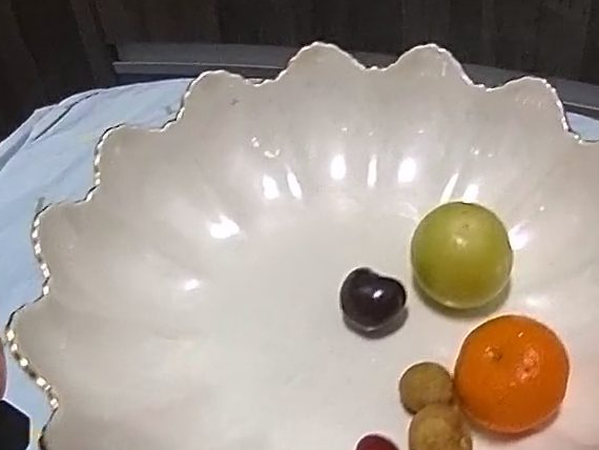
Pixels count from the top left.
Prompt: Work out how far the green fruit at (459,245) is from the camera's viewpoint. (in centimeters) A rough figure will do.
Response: The estimated depth of the green fruit at (459,245) from the camera is 28 centimeters.

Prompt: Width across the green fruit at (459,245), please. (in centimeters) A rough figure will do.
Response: The green fruit at (459,245) measures 5 centimeters across.

